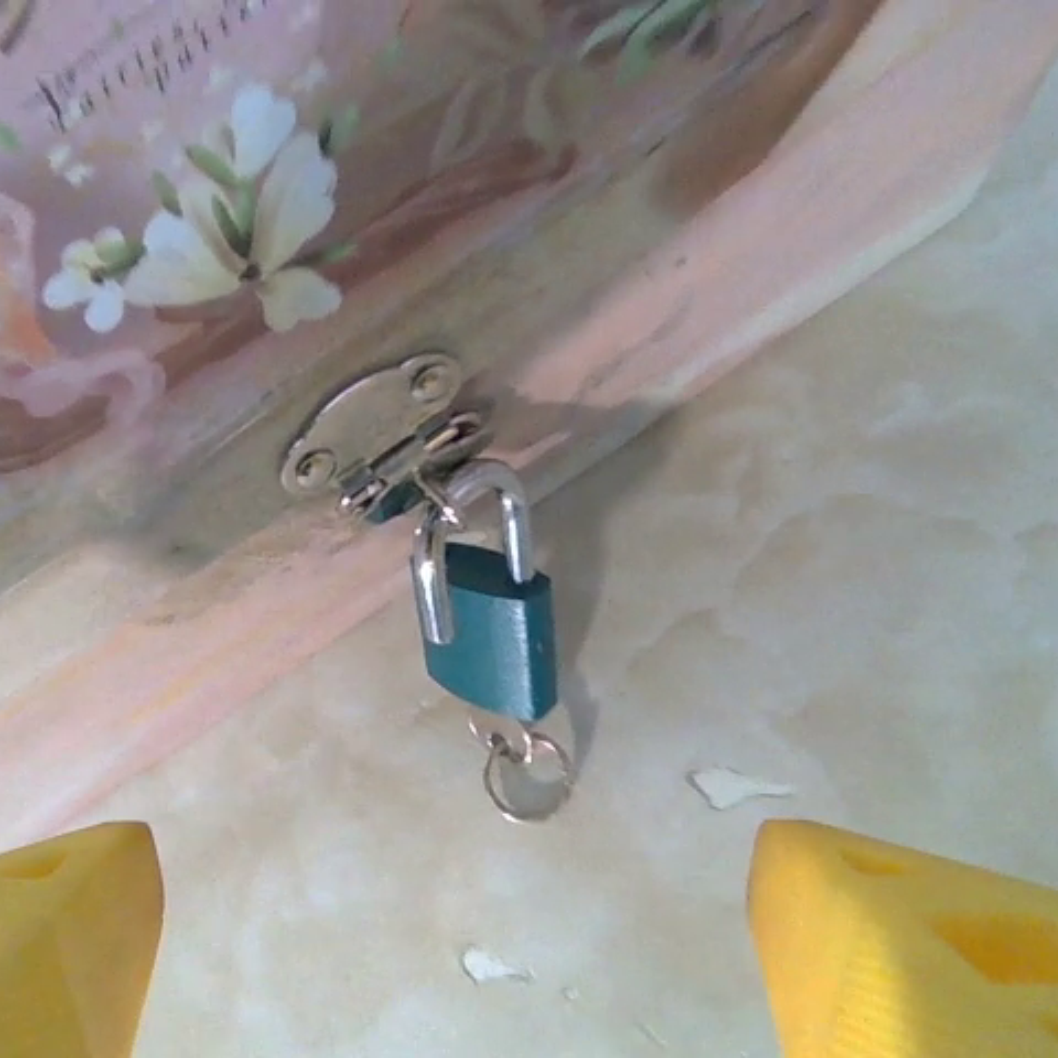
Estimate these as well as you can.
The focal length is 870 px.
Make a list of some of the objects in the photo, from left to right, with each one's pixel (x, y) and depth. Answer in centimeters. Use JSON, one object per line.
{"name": "teal padlock", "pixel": [488, 624], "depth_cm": 13.5}
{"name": "metal key ring", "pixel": [499, 748], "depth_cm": 15.9}

